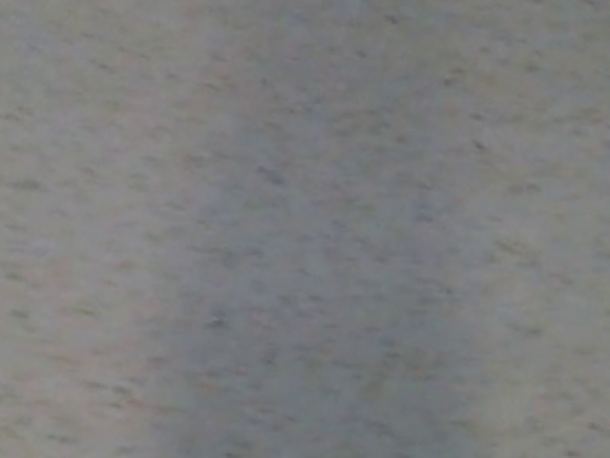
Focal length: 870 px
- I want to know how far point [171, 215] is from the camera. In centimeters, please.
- roughly 34.2 centimeters
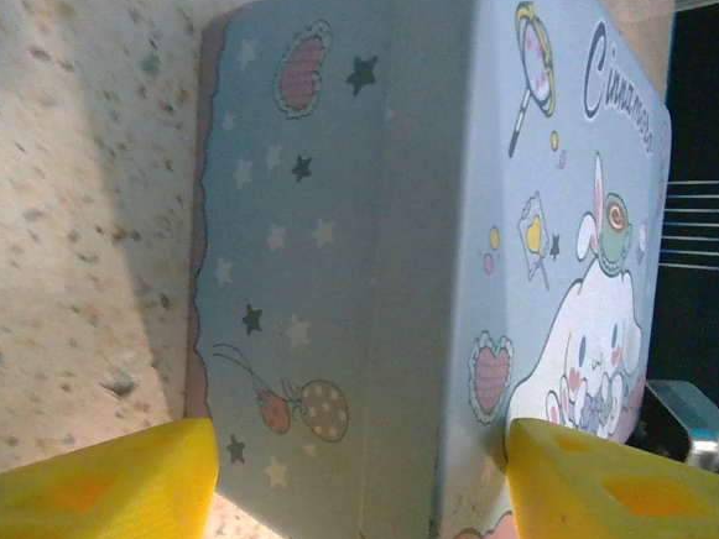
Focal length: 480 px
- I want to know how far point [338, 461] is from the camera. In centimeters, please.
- roughly 8.5 centimeters
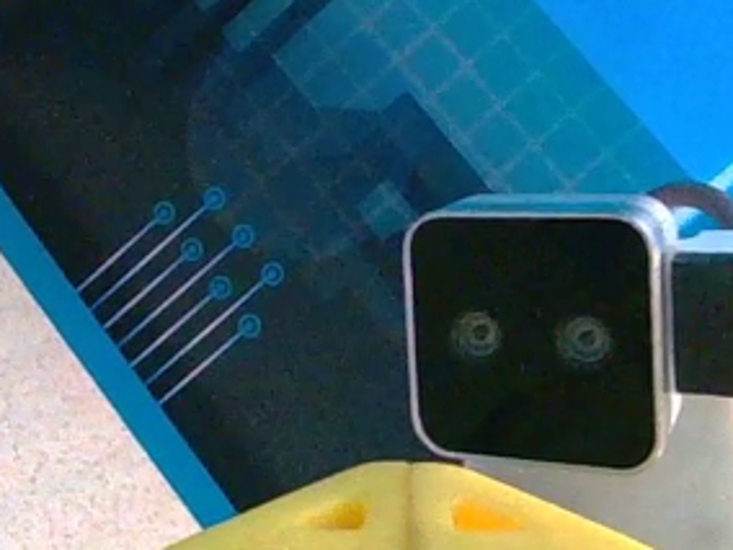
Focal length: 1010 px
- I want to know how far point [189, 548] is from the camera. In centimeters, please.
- roughly 7.7 centimeters
